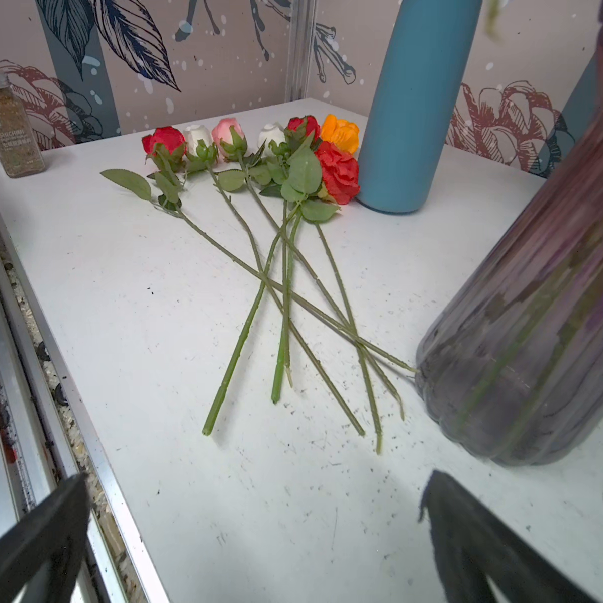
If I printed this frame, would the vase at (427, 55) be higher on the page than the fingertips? Yes.
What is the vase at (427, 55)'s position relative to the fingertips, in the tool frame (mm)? Move 170 millimeters right, 136 millimeters up and 335 millimeters forward.
